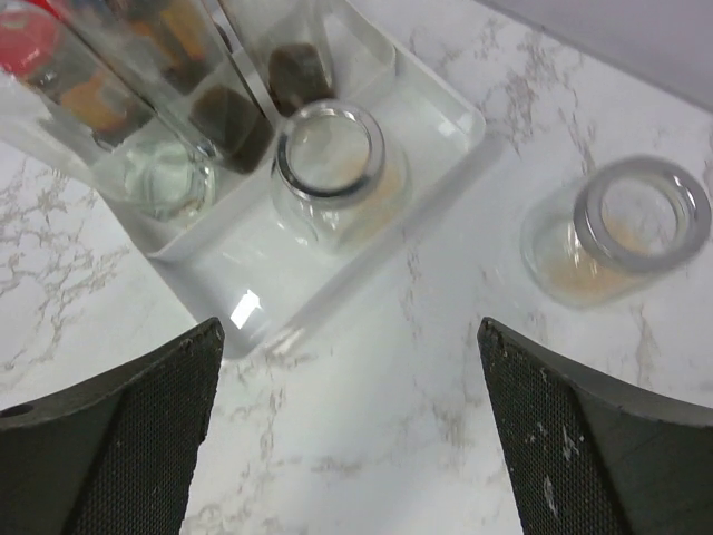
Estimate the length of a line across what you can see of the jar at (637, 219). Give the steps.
Real size: about 12.9 cm
Endpoints: (530, 273), (701, 187)
Apparent size = sqrt((701 - 530)^2 + (273 - 187)^2) = 191 px
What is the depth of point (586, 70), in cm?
37.3
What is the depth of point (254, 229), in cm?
37.4
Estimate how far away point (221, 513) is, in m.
0.341
